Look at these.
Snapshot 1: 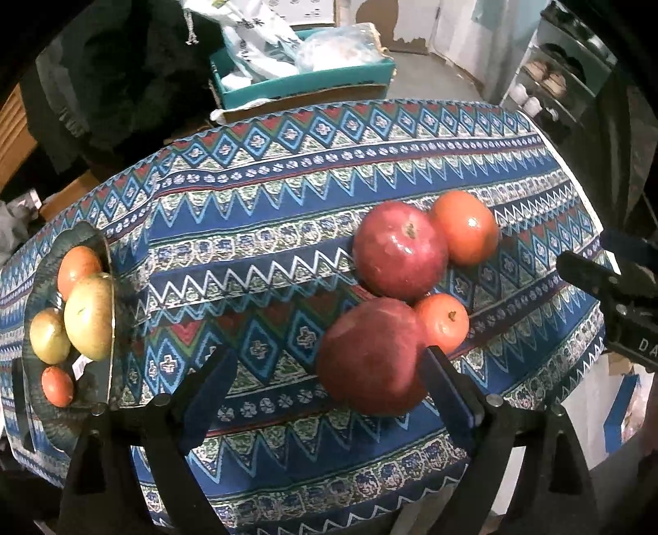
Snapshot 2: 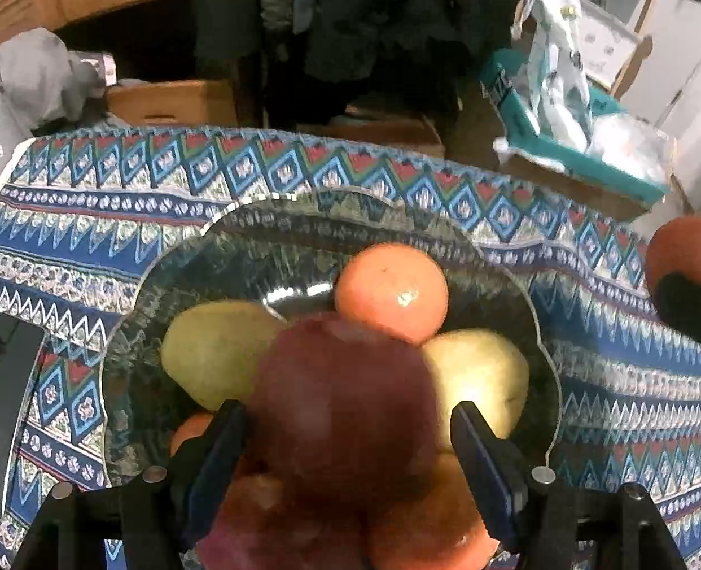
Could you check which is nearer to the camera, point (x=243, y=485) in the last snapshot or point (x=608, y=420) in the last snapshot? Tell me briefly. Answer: That's point (x=243, y=485) in the last snapshot.
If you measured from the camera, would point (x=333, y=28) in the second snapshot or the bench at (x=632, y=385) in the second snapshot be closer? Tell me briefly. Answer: Going with the bench at (x=632, y=385) in the second snapshot.
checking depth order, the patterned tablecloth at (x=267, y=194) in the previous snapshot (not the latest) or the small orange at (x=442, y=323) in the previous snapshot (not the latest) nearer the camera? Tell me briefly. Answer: The small orange sits closer.
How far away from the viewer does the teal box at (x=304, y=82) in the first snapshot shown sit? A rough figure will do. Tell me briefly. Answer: Roughly 351 mm from the viewpoint.
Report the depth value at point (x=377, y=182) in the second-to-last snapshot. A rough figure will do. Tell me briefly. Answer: Close to 241 mm.
